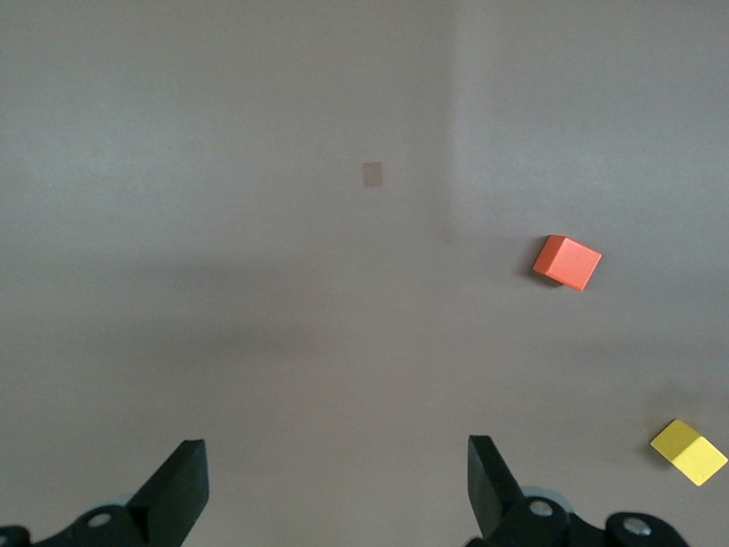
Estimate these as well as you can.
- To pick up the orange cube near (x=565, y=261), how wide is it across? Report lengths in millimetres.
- A gripper closing on the orange cube near (x=565, y=261) needs an opening of about 64 millimetres.
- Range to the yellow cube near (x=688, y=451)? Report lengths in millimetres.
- The yellow cube near (x=688, y=451) is at a depth of 542 millimetres.
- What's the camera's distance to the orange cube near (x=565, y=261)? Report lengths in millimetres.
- In this image, the depth of the orange cube near (x=565, y=261) is roughly 513 millimetres.
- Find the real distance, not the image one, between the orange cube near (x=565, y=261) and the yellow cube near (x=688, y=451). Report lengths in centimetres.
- The distance separating the orange cube near (x=565, y=261) and the yellow cube near (x=688, y=451) is roughly 28.9 centimetres.
